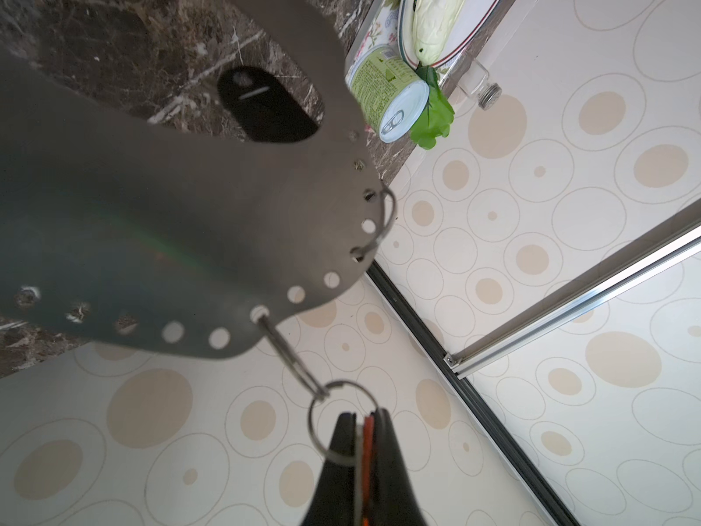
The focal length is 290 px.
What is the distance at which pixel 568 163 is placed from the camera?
0.49 meters

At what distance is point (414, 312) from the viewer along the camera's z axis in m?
0.79

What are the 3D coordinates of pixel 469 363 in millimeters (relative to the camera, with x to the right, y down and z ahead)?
(289, 226, 701)

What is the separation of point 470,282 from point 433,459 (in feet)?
1.19

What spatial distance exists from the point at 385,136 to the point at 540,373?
585 millimetres

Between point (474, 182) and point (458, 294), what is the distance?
24.5 cm

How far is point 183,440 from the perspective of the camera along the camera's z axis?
450mm

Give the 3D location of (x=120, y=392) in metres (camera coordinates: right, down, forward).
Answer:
(-0.335, 0.176, 0.446)

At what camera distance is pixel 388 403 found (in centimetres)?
63.7

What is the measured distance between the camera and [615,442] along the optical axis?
22.05 inches

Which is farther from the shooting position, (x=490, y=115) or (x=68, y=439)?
(x=490, y=115)

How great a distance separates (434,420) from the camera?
668mm

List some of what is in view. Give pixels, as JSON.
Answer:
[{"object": "black fob", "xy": [263, 107]}, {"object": "grey crescent key ring", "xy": [147, 219]}]

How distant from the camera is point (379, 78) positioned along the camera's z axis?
1.026ft

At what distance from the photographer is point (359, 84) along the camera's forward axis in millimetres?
327

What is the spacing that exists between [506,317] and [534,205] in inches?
9.14

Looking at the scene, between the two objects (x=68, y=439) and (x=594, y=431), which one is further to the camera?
(x=594, y=431)

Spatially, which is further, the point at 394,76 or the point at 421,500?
the point at 421,500
